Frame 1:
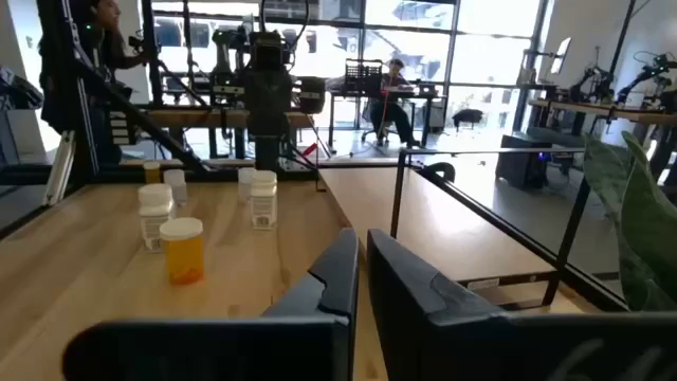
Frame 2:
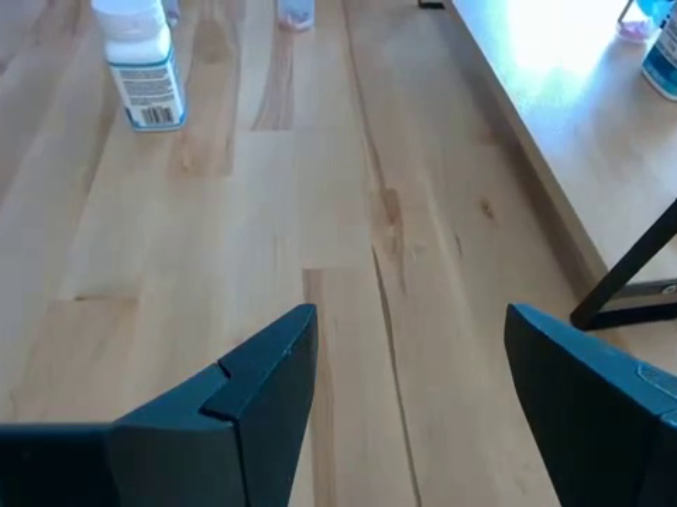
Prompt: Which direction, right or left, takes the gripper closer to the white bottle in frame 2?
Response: Left

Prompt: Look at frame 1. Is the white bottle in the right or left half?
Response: Left

